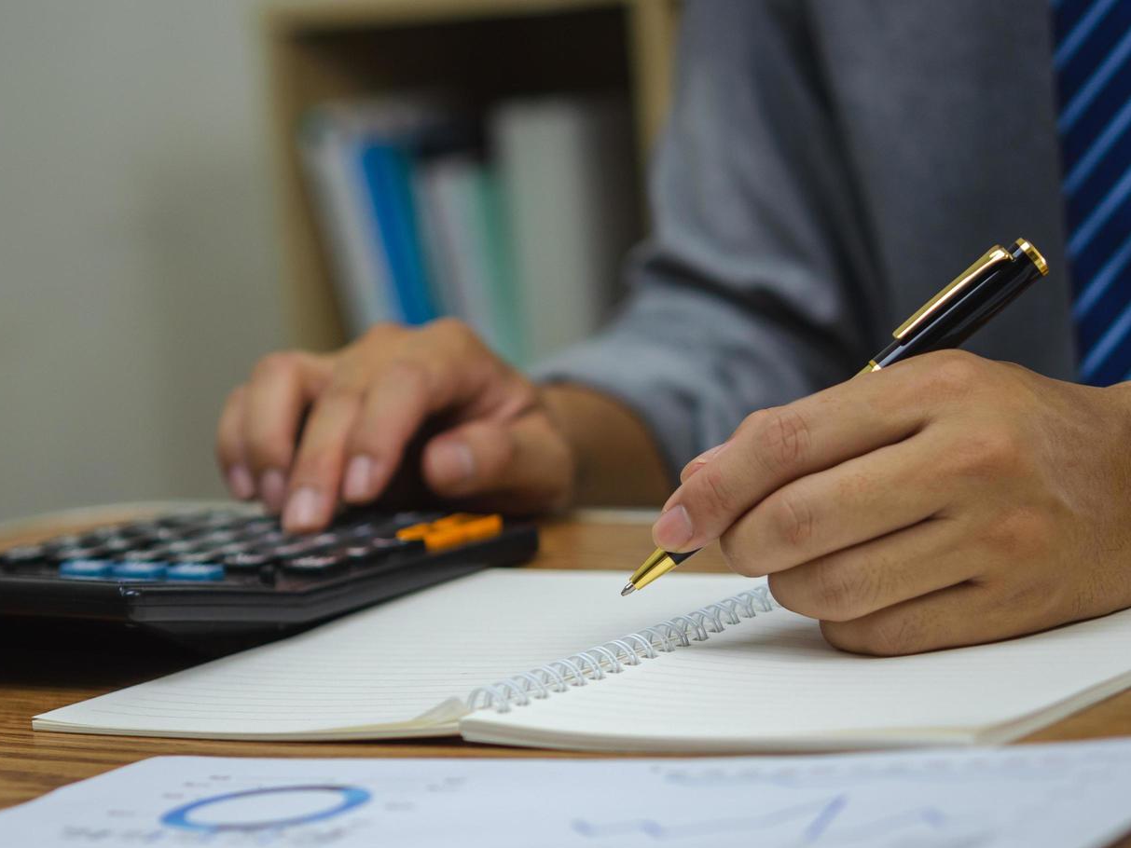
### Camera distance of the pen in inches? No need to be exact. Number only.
21

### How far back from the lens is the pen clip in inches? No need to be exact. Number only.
21

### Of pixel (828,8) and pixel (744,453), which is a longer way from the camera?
pixel (828,8)

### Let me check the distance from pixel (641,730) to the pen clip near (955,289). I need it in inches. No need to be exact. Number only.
5

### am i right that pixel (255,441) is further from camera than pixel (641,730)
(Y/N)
Y

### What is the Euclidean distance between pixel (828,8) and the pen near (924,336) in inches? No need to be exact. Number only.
11

